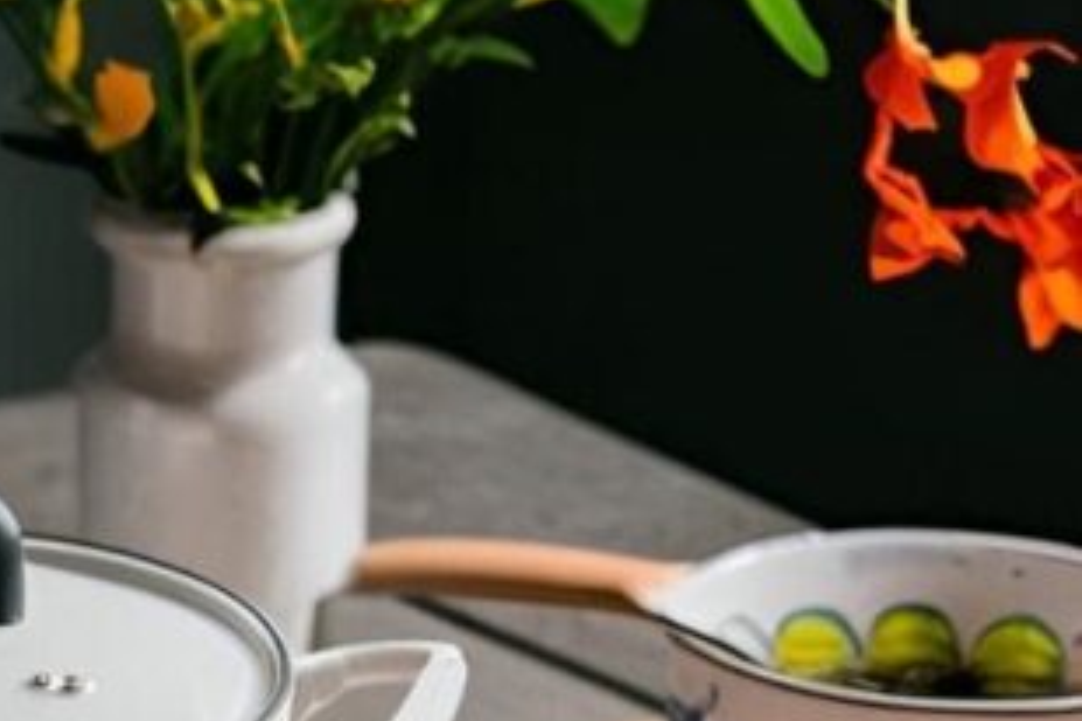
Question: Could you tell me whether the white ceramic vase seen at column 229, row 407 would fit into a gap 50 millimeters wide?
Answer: no

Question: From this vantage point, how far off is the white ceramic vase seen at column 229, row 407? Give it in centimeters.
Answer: 217.6 centimeters

